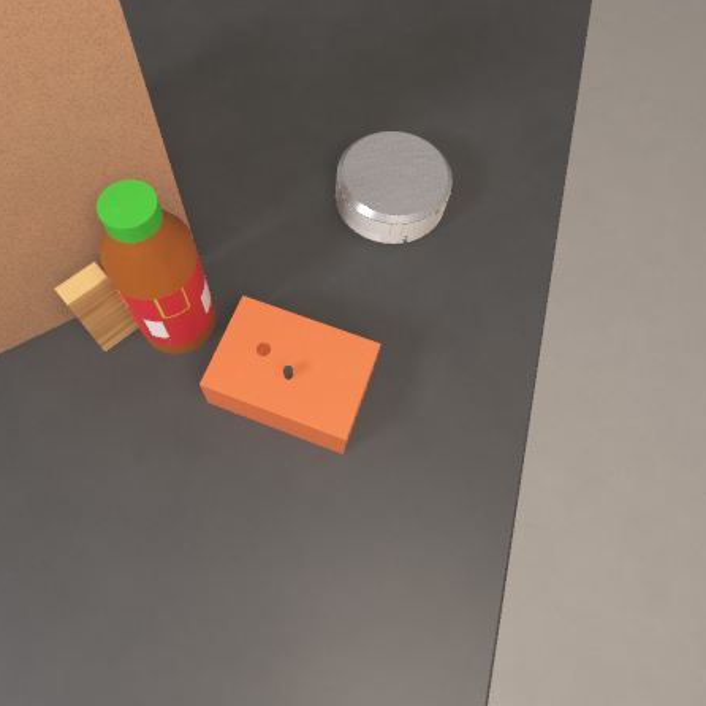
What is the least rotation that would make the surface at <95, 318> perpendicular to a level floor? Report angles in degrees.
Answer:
0
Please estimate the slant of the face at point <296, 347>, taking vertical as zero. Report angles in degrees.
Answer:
90
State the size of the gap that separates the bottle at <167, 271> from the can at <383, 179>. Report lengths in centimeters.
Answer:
11.7
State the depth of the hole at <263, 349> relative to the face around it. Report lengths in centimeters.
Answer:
0.9
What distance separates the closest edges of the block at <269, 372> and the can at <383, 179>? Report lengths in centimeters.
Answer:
9.1
